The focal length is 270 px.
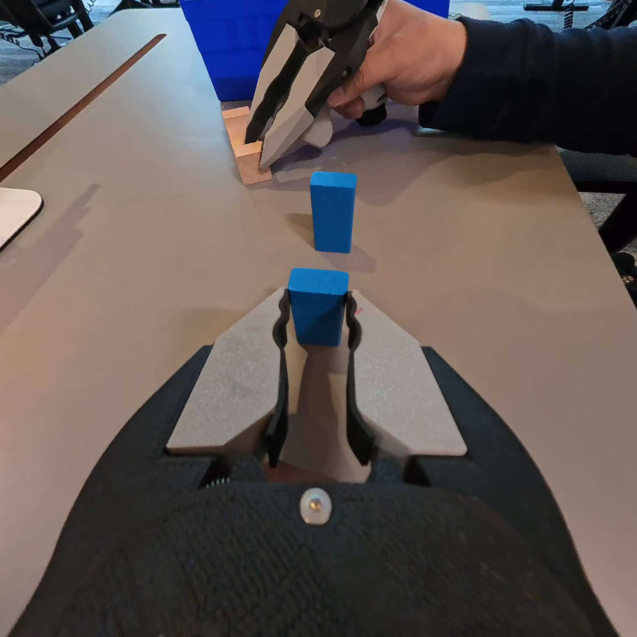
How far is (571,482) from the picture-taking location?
0.14 metres

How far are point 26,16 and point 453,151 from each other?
3.10 metres

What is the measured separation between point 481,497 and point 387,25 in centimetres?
32.0

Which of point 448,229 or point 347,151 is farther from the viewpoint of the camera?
point 347,151

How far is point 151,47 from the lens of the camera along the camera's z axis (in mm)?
474

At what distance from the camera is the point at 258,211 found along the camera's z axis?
0.25m

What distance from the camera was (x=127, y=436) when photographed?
2.58 inches

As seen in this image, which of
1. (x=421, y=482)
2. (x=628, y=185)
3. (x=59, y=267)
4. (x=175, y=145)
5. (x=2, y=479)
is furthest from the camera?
(x=628, y=185)

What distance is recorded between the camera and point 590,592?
4.4cm

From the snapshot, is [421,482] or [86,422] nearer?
[421,482]

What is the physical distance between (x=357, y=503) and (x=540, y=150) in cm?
38.4

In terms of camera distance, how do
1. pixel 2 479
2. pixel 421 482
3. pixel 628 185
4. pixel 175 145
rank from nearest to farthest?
pixel 421 482
pixel 2 479
pixel 175 145
pixel 628 185

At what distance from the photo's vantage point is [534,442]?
0.15 metres

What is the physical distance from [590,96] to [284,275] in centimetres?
32.5

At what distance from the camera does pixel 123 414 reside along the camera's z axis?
16.8 cm

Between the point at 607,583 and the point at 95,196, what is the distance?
45.4 cm

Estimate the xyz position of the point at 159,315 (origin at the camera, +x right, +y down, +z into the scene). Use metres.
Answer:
(-0.118, -0.003, 0.202)

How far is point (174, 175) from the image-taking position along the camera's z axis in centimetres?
28.7

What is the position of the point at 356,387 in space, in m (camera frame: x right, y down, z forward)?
(0.011, 0.020, 0.079)

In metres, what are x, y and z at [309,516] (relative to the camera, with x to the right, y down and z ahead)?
(-0.002, 0.037, 0.051)

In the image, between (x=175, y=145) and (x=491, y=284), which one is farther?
(x=175, y=145)

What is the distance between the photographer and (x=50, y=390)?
0.18 metres

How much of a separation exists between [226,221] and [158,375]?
0.478 ft
